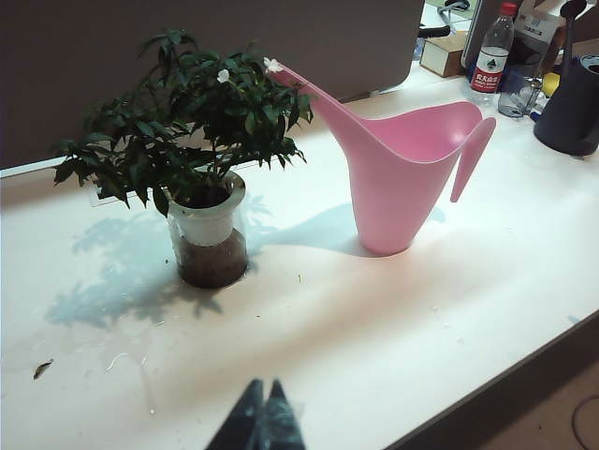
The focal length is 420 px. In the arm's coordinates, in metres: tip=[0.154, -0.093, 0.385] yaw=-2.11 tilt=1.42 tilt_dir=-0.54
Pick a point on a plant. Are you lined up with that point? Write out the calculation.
Plant: at (187, 132)
Spot straight below the gripper: below the picture
Offset right in the picture ≈ -0.119 m
Offset up in the picture ≈ 0.354 m
Picture right, in the arm's axes = (cos(yaw), sin(yaw)) = (cos(-2.11), sin(-2.11)) = (-0.513, -0.858)
Picture up, in the arm's axes = (-sin(yaw), cos(yaw)) = (0.858, -0.513)
Move = offset right · picture right + offset up · picture up = -0.119 · (-0.513, -0.858) + 0.354 · (0.858, -0.513) = (0.365, -0.079) m
New position = tip + move = (0.154, -0.093) + (0.365, -0.079) = (0.519, -0.172) m
Length of the move = √(0.365² + (-0.079)²) = 0.373 m
Lined up (within 0.02 m)? 0.373 ≥ 0.02, so no
